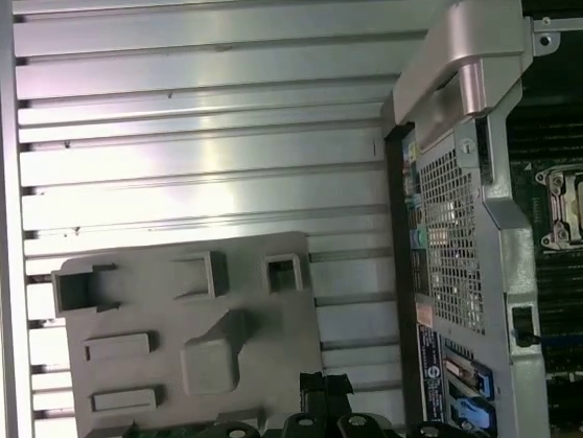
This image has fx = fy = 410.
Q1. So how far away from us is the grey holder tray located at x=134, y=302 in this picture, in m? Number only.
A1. 0.358

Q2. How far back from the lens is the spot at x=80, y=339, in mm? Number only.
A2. 355

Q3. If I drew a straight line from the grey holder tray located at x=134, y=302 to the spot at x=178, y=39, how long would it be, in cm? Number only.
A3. 24.0

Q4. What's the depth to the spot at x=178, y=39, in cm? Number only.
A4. 38.2

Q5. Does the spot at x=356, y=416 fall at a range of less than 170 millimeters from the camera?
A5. Yes

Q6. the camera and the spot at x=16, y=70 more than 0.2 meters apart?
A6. Yes

